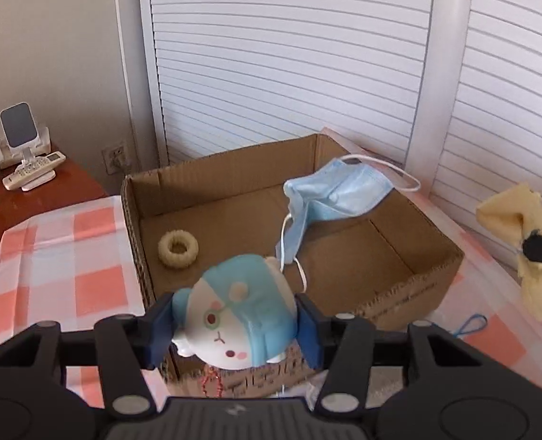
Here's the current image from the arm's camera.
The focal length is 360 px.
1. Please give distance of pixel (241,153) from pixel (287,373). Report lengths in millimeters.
259 mm.
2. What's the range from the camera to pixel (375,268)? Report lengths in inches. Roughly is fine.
14 in.
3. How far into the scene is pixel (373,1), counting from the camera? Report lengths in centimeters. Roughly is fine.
44 cm.
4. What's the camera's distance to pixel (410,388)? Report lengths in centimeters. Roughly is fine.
6 cm.
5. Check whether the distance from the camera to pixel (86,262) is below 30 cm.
No.
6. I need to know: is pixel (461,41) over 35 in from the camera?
No.
